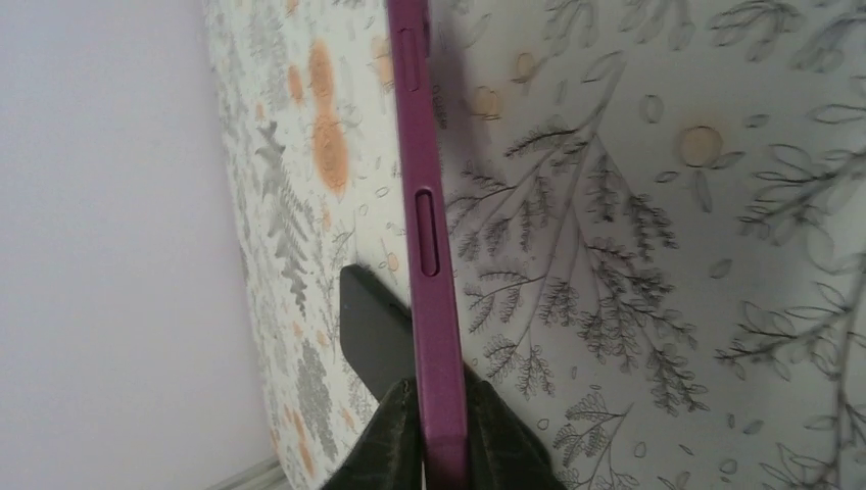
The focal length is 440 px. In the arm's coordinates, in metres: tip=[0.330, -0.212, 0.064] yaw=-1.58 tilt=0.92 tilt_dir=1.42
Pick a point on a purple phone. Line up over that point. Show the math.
Purple phone: at (437, 354)
Where the gripper would land: (601, 322)
Error right in the image ≈ 0.010 m, ignoring height (the point only appears left of the landing spot because of the viewpoint)
Error up in the image ≈ 0.020 m, ignoring height (the point only appears below the landing spot because of the viewpoint)
Image right, in the arm's axes = (cos(yaw), sin(yaw)) = (cos(-1.58), sin(-1.58)) = (-0.009, -1.000)
Image up, in the arm's axes = (-sin(yaw), cos(yaw)) = (1.000, -0.009)
Move = error right × image right + error up × image up = 0.010 × (-0.009, -1.000) + 0.020 × (1.000, -0.009) = (0.020, -0.010) m
New position = tip + move = (0.330, -0.212) + (0.020, -0.010) = (0.350, -0.222) m
Distance to move = √(0.020² + (-0.010)²) = 0.022 m
Lined up before moving (within 0.02 m)? 0.022 ≥ 0.02, so no
